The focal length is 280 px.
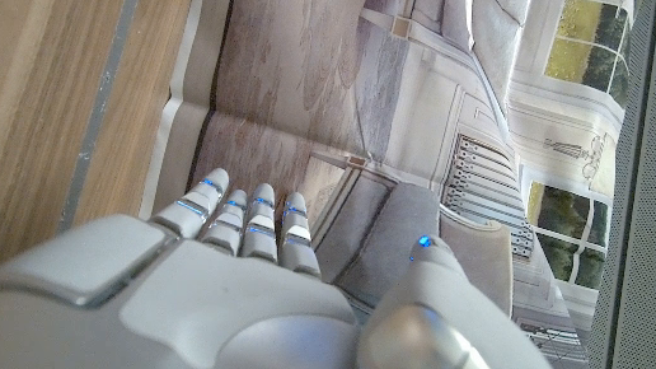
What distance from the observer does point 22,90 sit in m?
0.141

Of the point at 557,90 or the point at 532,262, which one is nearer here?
the point at 532,262

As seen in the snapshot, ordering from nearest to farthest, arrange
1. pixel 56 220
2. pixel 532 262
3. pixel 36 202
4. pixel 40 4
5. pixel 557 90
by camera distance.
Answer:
pixel 40 4 → pixel 36 202 → pixel 56 220 → pixel 532 262 → pixel 557 90

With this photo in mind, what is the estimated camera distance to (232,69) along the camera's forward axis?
354mm

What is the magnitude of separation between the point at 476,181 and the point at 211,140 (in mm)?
385

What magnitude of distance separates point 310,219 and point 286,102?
0.479ft

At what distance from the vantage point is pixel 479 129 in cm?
44.6

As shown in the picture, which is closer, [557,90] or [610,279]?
[557,90]

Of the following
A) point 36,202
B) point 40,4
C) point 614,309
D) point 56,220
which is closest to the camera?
point 40,4

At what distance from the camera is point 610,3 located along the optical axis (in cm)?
61.3

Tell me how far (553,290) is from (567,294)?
0.506 feet

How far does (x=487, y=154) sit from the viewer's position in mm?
450

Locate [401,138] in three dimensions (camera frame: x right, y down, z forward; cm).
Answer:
(9.9, -5.9, 40.4)

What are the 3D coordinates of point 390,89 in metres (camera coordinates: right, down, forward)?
(0.084, -0.120, 0.399)

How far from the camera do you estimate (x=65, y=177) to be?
0.192m

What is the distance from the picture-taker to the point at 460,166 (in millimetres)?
435

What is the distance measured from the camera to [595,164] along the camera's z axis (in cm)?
61.9

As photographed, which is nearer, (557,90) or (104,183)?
(104,183)

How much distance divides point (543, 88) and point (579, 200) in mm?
220

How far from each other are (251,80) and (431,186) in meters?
0.286

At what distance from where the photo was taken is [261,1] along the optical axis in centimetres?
35.4

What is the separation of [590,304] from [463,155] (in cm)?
46.2

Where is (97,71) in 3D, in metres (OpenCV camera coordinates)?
(-0.177, -0.079, 0.201)
